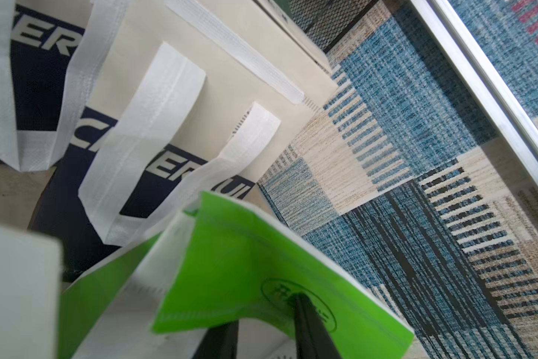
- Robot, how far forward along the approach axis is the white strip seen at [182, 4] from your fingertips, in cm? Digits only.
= 7.7
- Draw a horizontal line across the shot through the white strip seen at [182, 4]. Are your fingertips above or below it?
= below
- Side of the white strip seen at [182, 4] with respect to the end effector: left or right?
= left
